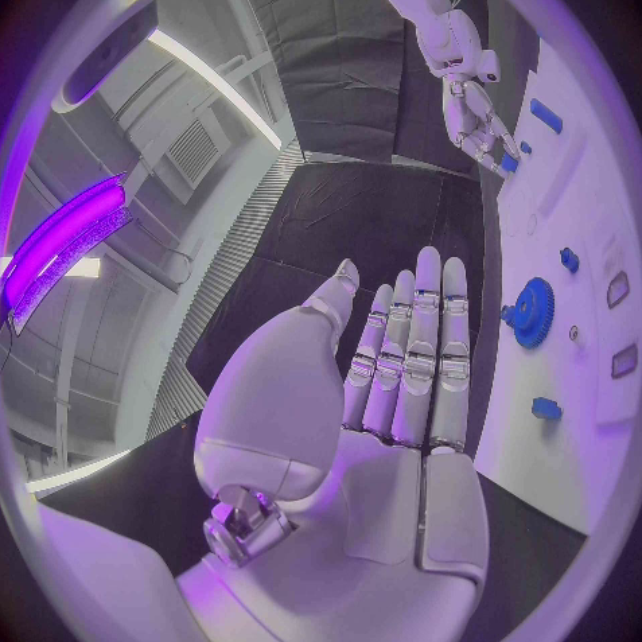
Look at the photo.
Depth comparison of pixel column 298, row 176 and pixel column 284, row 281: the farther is pixel column 298, row 176.
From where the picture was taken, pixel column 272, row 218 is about 1195 mm away.
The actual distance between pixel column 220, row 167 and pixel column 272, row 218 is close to 1186 mm.
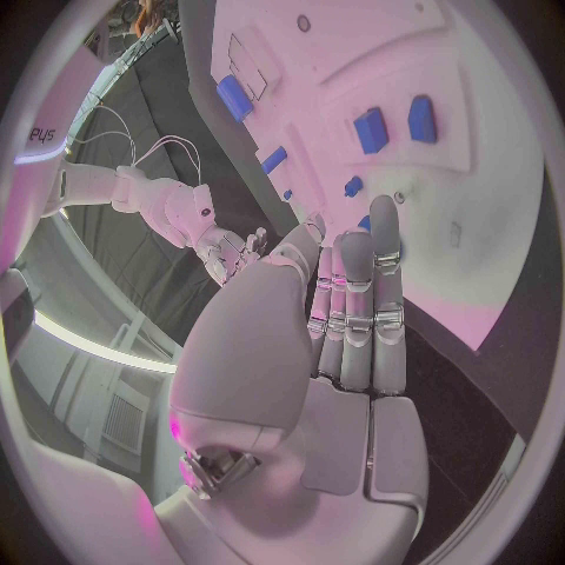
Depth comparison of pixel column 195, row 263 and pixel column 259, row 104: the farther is pixel column 195, row 263.
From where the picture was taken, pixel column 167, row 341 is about 2320 mm away.
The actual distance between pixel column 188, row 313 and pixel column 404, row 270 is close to 1635 mm.
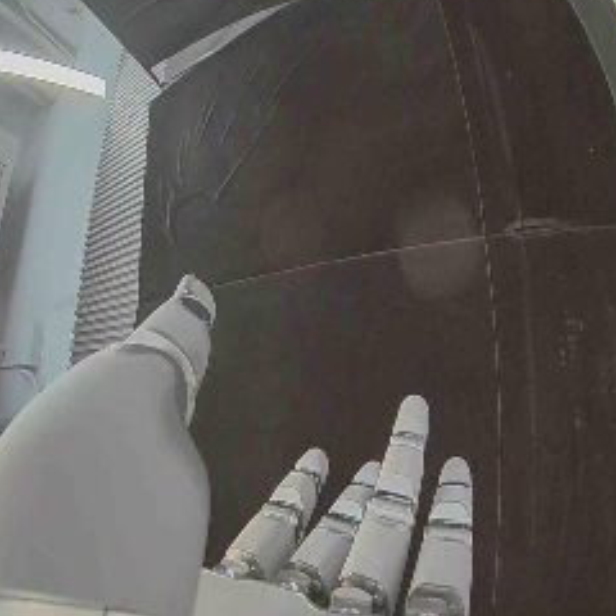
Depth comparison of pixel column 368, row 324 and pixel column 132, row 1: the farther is pixel column 132, row 1.
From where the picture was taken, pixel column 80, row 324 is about 1282 mm away.
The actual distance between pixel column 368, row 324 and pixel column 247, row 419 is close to 338 mm.
